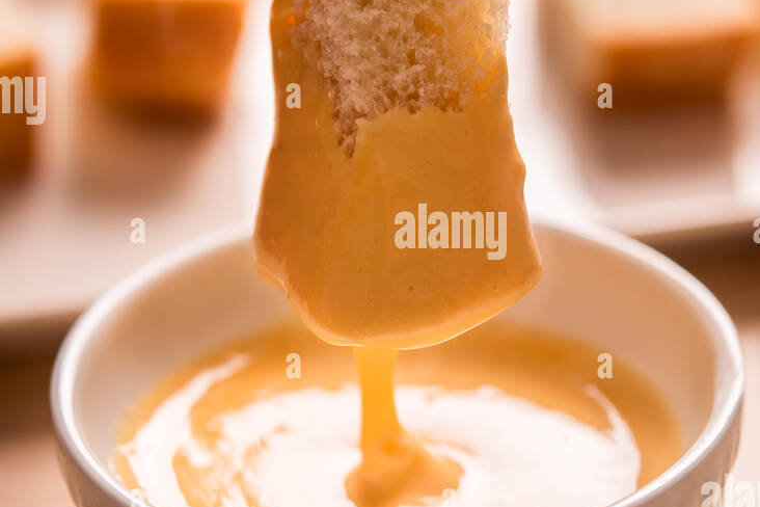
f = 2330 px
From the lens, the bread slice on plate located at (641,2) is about 19.2in away.
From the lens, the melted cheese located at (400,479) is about 12.5in away.
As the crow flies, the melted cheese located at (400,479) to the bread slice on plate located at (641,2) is 7.7in.
